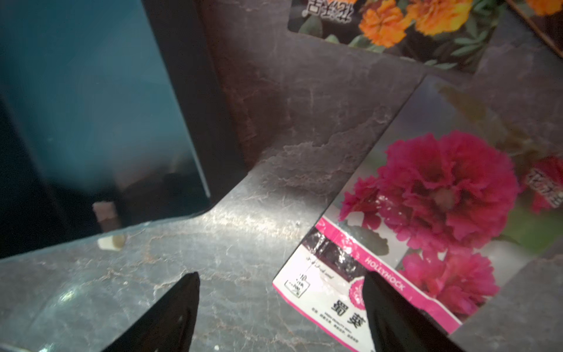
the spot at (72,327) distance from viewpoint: 20.7 cm.
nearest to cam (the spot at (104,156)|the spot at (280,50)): The spot at (280,50).
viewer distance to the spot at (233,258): 16.1 cm.
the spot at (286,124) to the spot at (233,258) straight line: 10.8 cm.
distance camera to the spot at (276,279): 15.7 cm.
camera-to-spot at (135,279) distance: 18.1 cm.
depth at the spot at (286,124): 13.4 cm.
